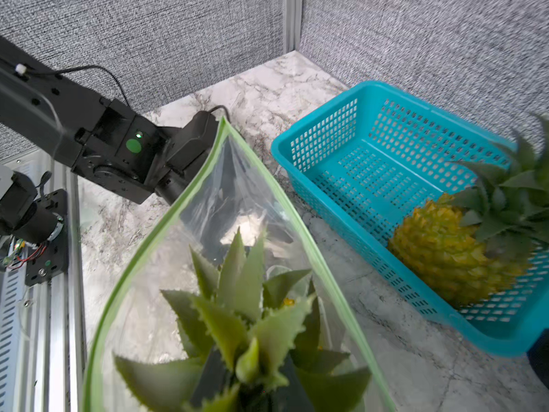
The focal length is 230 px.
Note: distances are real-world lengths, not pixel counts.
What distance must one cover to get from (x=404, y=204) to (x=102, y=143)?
47.1 cm

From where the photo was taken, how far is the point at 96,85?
1.861 ft

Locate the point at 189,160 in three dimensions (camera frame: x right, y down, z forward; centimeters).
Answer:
(-9.0, -4.4, 23.3)

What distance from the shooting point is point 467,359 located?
327 mm

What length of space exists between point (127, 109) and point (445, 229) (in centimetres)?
36.6

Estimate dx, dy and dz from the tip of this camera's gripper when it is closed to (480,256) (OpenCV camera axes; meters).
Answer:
(0.204, -0.003, 0.149)

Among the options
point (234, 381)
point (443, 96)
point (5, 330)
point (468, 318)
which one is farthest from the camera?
point (443, 96)

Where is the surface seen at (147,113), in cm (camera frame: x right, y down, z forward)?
(-37.2, -25.1, 62.6)

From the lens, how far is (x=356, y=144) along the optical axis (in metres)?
0.52

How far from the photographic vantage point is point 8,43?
0.574 ft

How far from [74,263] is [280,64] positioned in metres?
0.74

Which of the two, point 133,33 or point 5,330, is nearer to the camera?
point 5,330

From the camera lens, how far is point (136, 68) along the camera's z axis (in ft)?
1.96

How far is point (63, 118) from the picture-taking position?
193 millimetres

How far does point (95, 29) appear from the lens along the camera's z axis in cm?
49.6

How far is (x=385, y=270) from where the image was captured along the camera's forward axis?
0.34 meters

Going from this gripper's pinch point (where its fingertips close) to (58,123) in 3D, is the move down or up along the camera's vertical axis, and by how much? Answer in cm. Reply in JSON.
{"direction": "up", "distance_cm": 12.0}

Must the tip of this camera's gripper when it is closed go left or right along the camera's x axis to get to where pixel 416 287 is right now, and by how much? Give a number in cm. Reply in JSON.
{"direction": "right", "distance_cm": 16.1}

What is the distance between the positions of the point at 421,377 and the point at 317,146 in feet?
1.16

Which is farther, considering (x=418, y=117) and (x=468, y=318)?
(x=418, y=117)

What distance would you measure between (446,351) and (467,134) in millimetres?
294

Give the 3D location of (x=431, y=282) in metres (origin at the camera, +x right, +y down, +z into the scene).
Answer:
(0.179, 0.082, 0.292)

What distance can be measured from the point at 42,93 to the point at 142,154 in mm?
95

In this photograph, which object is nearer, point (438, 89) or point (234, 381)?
point (234, 381)

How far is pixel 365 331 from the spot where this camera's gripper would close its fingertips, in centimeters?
30.2

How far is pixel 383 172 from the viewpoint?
48.4 cm

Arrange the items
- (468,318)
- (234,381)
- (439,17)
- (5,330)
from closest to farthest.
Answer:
(234,381)
(468,318)
(5,330)
(439,17)
